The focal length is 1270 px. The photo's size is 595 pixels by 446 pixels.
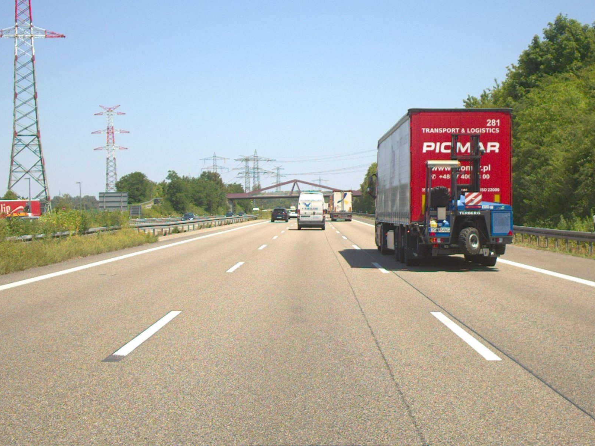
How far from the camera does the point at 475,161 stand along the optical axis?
2953 cm

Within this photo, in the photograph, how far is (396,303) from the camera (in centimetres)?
2020

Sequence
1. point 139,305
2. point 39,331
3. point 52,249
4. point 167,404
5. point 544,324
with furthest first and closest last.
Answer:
point 52,249 → point 139,305 → point 544,324 → point 39,331 → point 167,404

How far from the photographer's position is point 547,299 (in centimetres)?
2099

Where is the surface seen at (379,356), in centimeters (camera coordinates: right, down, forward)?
(84, 136, 1305)

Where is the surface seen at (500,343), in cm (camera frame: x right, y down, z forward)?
(229, 135, 1438)

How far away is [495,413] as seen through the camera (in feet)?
31.0

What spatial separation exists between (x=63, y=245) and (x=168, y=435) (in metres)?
29.0

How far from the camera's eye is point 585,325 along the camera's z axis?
1668cm

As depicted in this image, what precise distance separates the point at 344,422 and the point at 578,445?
5.66 feet

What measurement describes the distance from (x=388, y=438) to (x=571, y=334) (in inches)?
298

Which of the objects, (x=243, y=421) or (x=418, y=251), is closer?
(x=243, y=421)

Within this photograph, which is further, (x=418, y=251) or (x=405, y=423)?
(x=418, y=251)

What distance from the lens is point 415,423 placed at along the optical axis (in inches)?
354

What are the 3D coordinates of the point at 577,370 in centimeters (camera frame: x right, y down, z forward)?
(265, 138, 1201)

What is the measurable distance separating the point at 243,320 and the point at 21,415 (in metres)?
8.10

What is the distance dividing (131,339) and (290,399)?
485 cm

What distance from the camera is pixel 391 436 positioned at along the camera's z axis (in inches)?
333

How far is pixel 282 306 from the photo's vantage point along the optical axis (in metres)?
19.7

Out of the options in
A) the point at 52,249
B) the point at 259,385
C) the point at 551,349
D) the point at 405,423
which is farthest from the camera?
the point at 52,249

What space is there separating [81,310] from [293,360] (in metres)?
6.92

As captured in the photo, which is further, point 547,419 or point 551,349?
point 551,349

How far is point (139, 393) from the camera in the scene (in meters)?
10.4
